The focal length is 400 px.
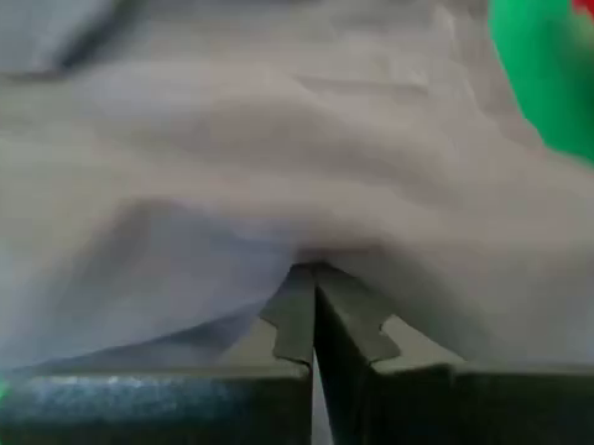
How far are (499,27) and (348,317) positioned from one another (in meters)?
0.247

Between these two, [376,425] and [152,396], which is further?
[376,425]

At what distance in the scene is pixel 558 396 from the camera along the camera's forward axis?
3.6 centimetres

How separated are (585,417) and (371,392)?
29mm

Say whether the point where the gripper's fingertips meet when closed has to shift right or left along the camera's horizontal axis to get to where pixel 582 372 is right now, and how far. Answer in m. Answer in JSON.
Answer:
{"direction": "right", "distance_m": 0.023}

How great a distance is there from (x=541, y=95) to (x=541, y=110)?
1.1cm

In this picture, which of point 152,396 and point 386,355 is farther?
point 386,355

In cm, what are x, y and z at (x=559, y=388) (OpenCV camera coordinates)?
(2.2, 1.4, 3.6)

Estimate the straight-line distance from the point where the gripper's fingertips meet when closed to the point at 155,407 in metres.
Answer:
0.077

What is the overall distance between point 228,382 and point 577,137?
0.832ft

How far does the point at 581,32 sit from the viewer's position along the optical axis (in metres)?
0.257

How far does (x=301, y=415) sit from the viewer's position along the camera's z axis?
0.035 meters

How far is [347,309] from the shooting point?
0.078 m

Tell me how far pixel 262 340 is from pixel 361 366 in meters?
0.016

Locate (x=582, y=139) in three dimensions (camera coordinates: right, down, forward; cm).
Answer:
(15.2, -4.5, 22.5)

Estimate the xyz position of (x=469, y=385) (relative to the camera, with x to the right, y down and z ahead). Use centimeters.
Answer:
(1.5, 1.4, 3.7)

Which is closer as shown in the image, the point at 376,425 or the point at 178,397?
the point at 178,397

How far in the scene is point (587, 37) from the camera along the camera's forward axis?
0.841 ft

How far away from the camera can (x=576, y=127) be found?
0.228 metres

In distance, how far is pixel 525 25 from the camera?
254 millimetres

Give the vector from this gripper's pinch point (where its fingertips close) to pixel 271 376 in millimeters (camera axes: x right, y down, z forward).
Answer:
(-4, -6, -76)

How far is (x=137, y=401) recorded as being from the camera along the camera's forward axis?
1.31 inches

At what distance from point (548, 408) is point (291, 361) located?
3.2cm

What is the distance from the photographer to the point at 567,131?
0.226 metres
